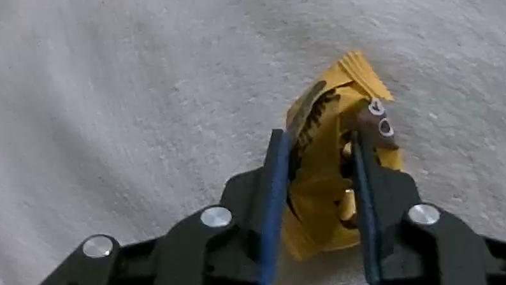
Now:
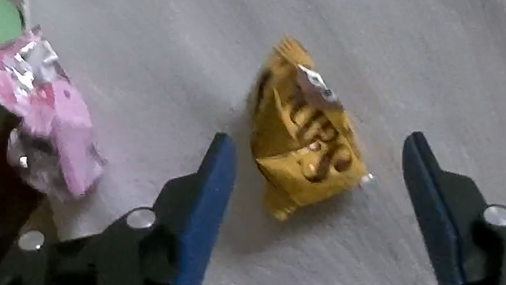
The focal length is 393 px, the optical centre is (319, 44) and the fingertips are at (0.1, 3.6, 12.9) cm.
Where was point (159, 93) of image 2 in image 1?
[34, 123]
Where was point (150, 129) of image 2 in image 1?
[26, 157]
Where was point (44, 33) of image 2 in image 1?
out of view
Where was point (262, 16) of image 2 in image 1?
[112, 54]
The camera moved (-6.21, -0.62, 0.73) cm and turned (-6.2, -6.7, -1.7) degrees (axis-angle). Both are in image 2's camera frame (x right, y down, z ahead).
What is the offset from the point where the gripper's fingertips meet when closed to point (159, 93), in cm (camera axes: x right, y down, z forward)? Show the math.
In image 1: (34, 123)
Lens distortion: too large to triangulate
Depth by eye ≈ 20.3 cm
Right of the camera ≈ -8.8 cm
Down from the camera ≈ 2.7 cm
From the fingertips = (right, down, depth) − fingertips = (-8.8, 2.7, 20.3) − (0.1, 3.6, 12.9) = (-8.9, -0.9, 7.4) cm
Would the fingertips close on that exact spot? no
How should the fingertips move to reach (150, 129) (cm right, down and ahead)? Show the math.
In image 1: (26, 157)
Lens distortion: too large to triangulate
Depth by eye ≈ 19.7 cm
Right of the camera ≈ -9.2 cm
Down from the camera ≈ 4.7 cm
From the fingertips = (right, down, depth) − fingertips = (-9.2, 4.7, 19.7) − (0.1, 3.6, 12.9) = (-9.3, 1.1, 6.8) cm
Would the fingertips close on that exact spot? no
